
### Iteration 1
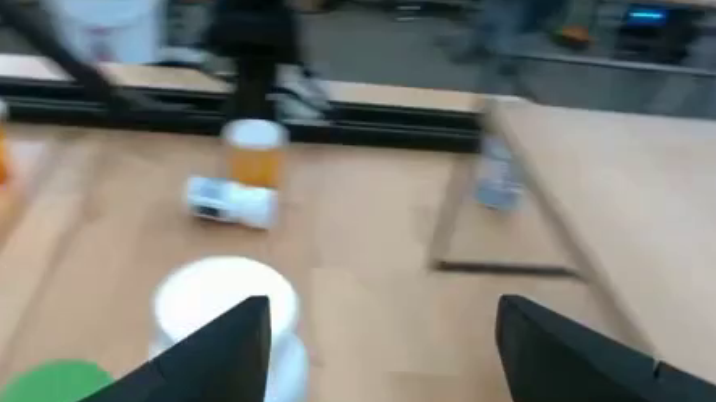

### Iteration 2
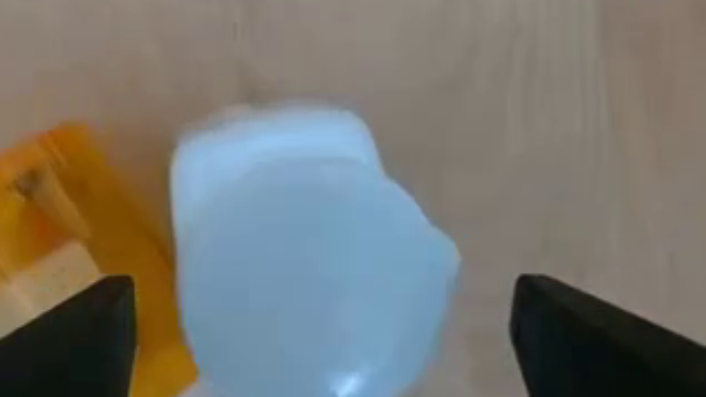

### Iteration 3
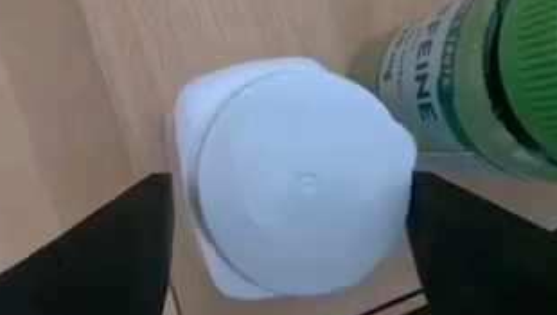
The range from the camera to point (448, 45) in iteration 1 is 3.73 meters.

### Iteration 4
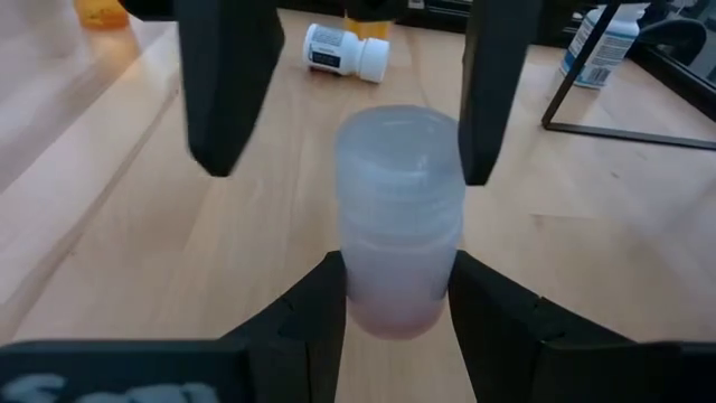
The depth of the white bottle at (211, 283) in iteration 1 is 0.20 meters.
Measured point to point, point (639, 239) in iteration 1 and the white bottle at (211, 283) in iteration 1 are 0.19 meters apart.

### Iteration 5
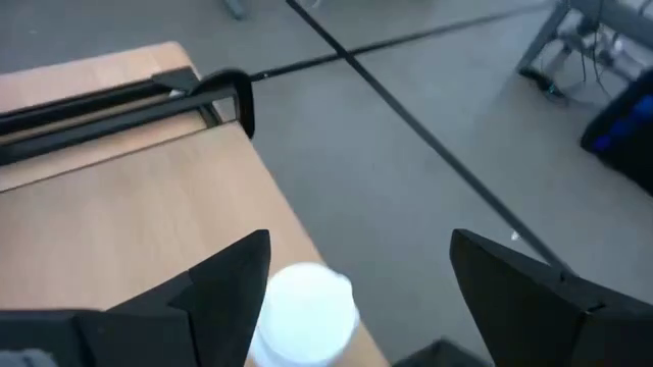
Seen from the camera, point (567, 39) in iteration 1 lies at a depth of 3.80 meters.
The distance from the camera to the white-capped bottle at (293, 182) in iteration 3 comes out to 0.10 meters.

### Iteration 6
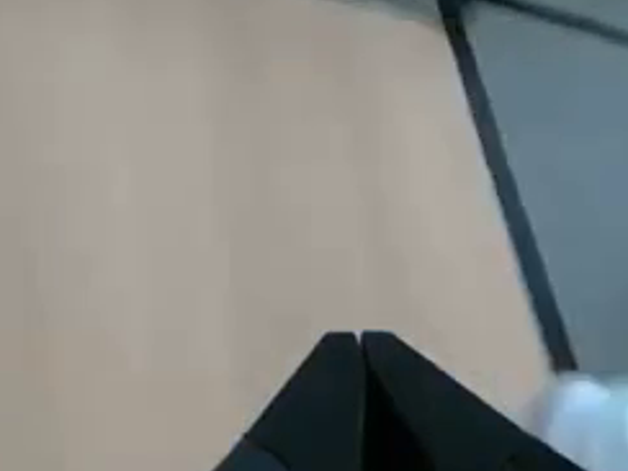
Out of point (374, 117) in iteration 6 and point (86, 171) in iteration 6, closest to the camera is point (86, 171) in iteration 6.
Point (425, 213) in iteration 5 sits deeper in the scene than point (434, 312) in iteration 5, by 0.25 meters.
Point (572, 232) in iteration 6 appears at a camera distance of 1.97 meters.
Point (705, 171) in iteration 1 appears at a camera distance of 0.31 meters.
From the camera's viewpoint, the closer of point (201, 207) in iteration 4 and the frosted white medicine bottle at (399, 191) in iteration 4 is the frosted white medicine bottle at (399, 191) in iteration 4.
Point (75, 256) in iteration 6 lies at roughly 0.22 meters from the camera.
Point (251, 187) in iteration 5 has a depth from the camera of 0.26 meters.
